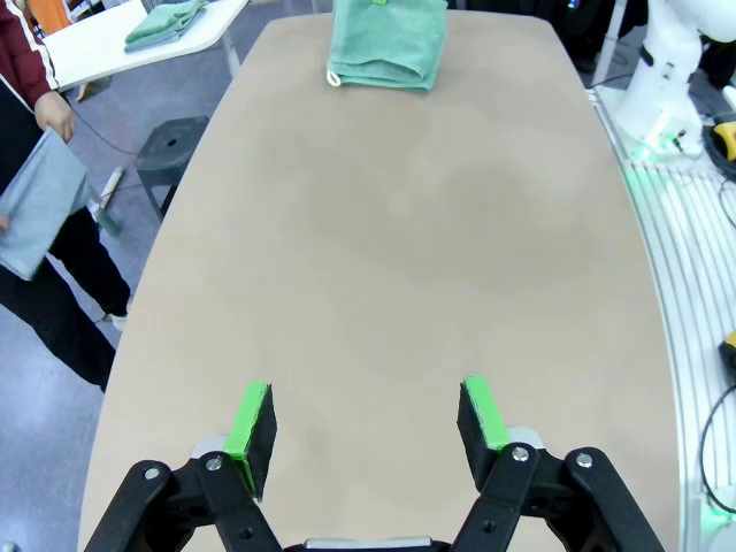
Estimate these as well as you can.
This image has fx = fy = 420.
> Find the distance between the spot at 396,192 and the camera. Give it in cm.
Roughly 48.0 cm
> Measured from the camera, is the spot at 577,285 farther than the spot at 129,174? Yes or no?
No
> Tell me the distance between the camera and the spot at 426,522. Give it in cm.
Roughly 30.8 cm
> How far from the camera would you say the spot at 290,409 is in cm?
Roughly 36.7 cm
